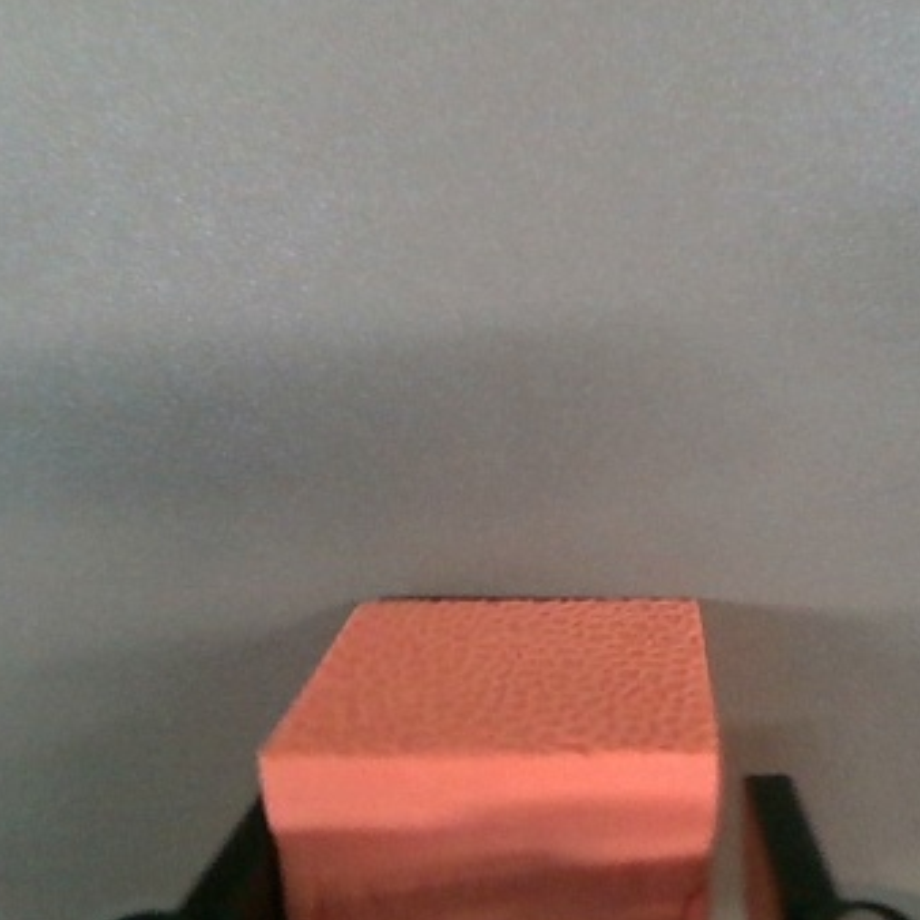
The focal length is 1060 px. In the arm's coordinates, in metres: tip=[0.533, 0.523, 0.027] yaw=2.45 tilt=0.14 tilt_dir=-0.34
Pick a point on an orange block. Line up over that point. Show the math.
Orange block: pixel (499, 826)
Where the gripper would land: (530, 817)
Gap right in the picture ≈ 0.003 m
Gap up in the picture ≈ 0.017 m
Picture right, in the arm's axes = (cos(yaw), sin(yaw)) = (cos(2.45), sin(2.45)) = (-0.770, 0.638)
Picture up, in the arm's axes = (-sin(yaw), cos(yaw)) = (-0.638, -0.770)
Move = gap right × picture right + gap up × picture up = 0.003 × (-0.770, 0.638) + 0.017 × (-0.638, -0.770) = (-0.013, -0.011) m
New position = tip + move = (0.533, 0.523) + (-0.013, -0.011) = (0.520, 0.512) m
Length of the move = √((-0.013)² + (-0.011)²) = 0.017 m
Lined up to begin with (within 0.02 m)? 0.017 < 0.02, so yes
